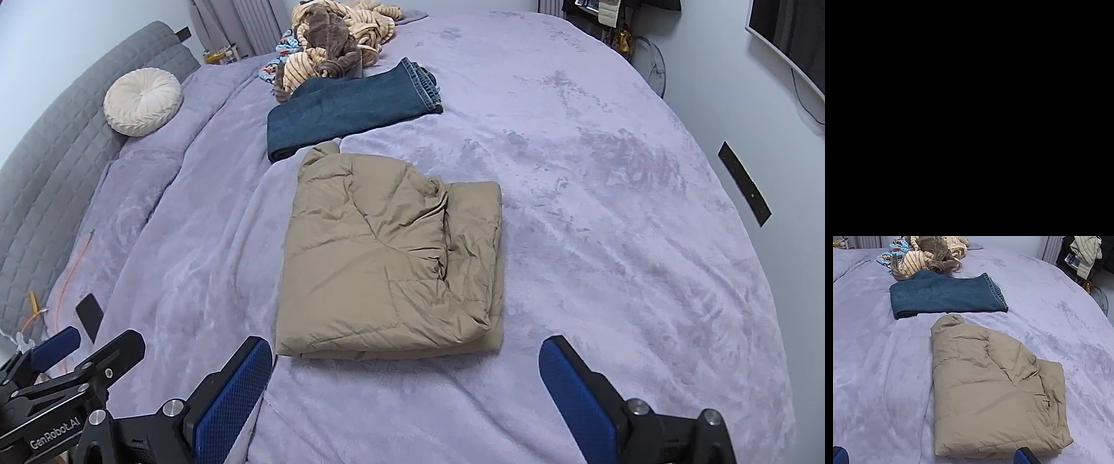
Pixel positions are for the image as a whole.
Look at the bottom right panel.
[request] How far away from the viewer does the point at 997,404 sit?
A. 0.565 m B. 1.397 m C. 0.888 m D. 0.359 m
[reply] D. 0.359 m
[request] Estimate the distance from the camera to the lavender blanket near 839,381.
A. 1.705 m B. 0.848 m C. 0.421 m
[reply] C. 0.421 m
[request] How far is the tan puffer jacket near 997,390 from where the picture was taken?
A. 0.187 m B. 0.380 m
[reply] B. 0.380 m
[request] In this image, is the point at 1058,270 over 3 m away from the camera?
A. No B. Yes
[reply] A. No
